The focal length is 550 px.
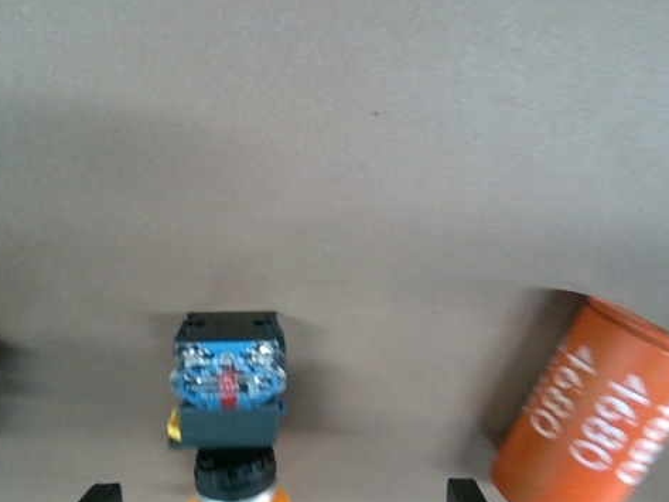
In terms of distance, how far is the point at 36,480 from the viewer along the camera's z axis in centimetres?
20.4

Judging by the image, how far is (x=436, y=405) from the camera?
0.22 meters

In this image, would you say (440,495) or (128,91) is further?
(440,495)

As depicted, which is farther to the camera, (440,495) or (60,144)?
(440,495)

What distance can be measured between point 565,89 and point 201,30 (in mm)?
121

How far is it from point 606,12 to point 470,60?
0.154 ft

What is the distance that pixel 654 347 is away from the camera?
0.18 m

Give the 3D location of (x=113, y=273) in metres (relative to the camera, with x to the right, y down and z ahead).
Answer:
(-0.077, 0.008, 0.188)

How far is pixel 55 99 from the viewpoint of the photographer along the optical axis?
172 millimetres

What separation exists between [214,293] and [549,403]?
0.415ft

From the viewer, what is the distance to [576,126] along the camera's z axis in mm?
194

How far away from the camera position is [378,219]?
0.636 ft

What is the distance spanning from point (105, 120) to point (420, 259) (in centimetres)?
11.6

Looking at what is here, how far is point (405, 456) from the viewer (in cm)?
22.1

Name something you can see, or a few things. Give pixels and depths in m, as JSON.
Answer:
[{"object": "yellow-capped button", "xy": [232, 422], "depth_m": 0.178}]

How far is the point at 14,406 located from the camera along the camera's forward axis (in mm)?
196

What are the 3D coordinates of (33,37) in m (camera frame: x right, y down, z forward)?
(-0.091, -0.064, 0.167)

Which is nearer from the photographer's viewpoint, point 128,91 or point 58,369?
point 128,91
